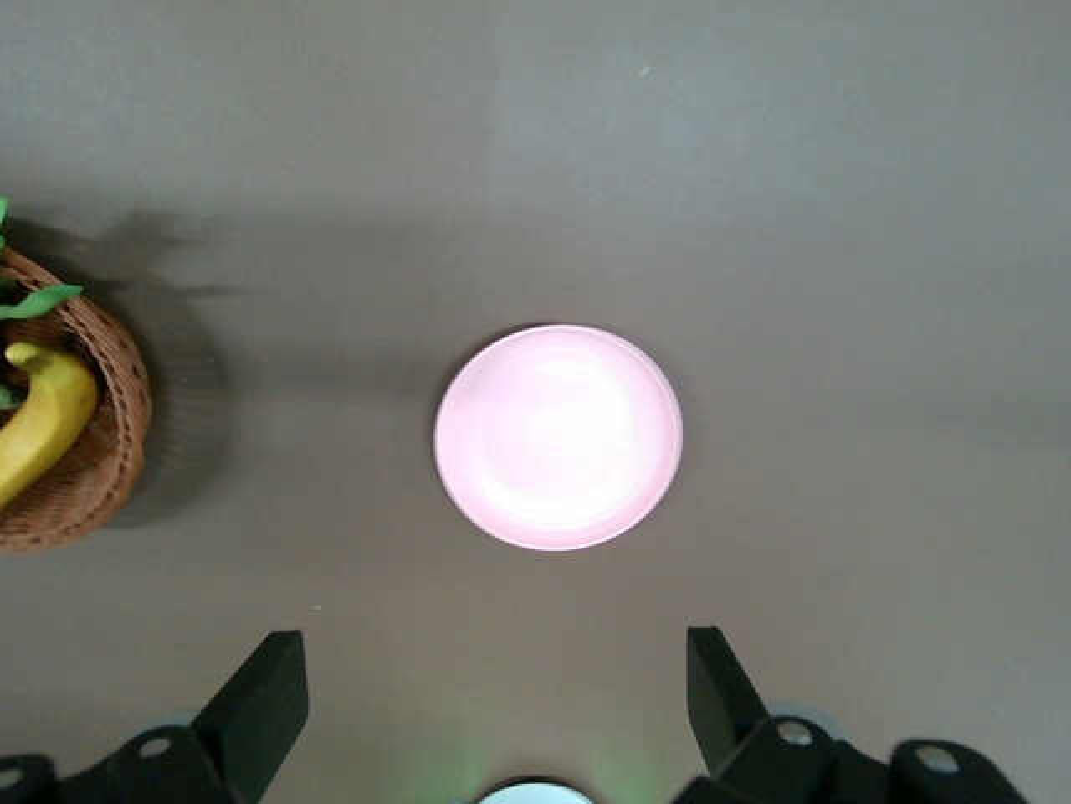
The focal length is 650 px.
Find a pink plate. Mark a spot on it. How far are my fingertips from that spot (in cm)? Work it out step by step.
Where the fingertips would meet: at (496, 640), depth ≈ 16.4 cm
Pink plate: at (559, 431), depth ≈ 53.7 cm
Ahead = object depth - fingertip depth = 53.7 - 16.4 = 37.3 cm
Right of the fingertips ≈ 2.8 cm
Down from the fingertips ≈ -3.8 cm
Straight-line distance = sqrt(ahead^2 + right^2 + down^2) = sqrt(37.3^2 + 2.8^2 + (-3.8)^2) = 37.6 cm
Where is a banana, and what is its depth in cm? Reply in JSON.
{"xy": [57, 409], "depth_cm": 46.8}
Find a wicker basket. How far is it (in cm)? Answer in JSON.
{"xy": [84, 489], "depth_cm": 51.3}
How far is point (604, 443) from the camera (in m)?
0.542
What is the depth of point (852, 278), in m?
0.508
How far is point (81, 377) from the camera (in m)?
0.466
